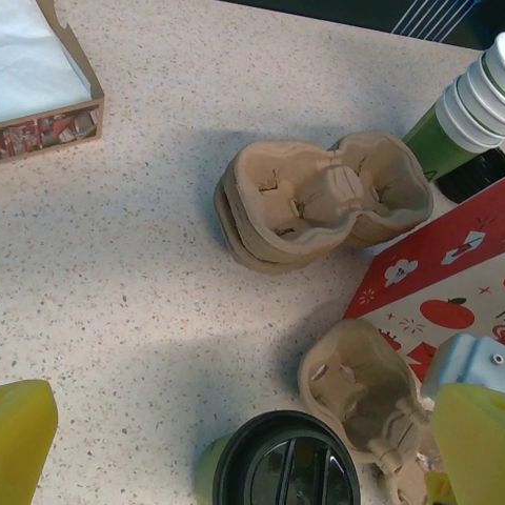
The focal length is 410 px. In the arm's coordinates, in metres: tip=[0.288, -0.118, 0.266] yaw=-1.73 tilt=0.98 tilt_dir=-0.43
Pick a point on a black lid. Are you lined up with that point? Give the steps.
Black lid: at (285, 458)
Spot straight below the gripper: (119, 436)
Gap right in the image ≈ 0.079 m
Gap up in the image ≈ -0.013 m
Image right, in the arm's axes = (cos(yaw), sin(yaw)) = (cos(-1.73), sin(-1.73)) = (-0.159, -0.987)
Image up, in the arm's axes = (-sin(yaw), cos(yaw)) = (0.987, -0.159)
Move = gap right · image right + gap up · image up = 0.079 · (-0.159, -0.987) + (-0.013) · (0.987, -0.159) = (-0.025, -0.076) m
Goal = tip + move = (0.288, -0.118) + (-0.025, -0.076) = (0.263, -0.194) m
Length of the move = √((-0.025)² + (-0.076)²) = 0.080 m
Lined up (within 0.02 m)? 0.080 ≥ 0.02, so no
